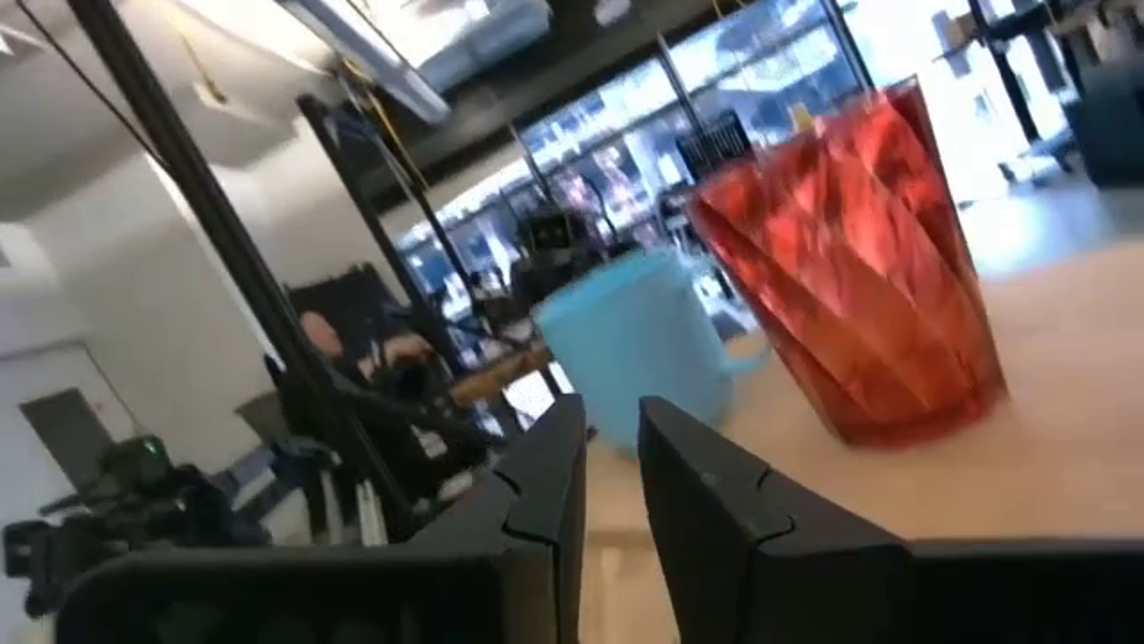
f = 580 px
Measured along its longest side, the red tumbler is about 11.3 centimeters.
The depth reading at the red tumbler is 18.7 centimeters.
